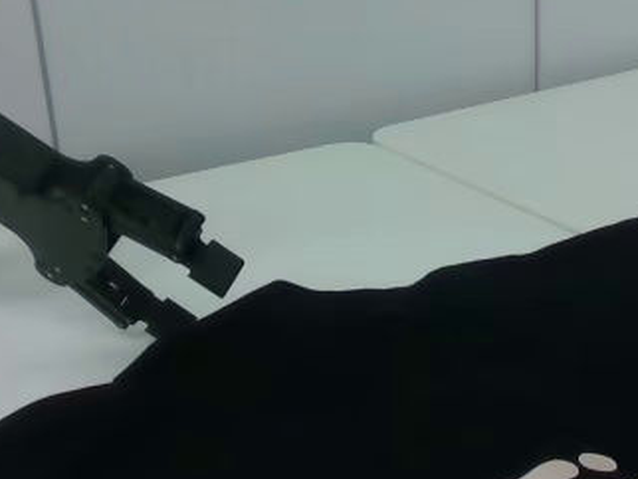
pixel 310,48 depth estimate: 89.1 cm
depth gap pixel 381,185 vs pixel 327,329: 20.8 cm
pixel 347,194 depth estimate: 75.5 cm
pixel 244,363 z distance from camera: 53.7 cm
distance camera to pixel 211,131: 88.0 cm
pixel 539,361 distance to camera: 52.6 cm
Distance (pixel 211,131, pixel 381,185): 16.8 cm
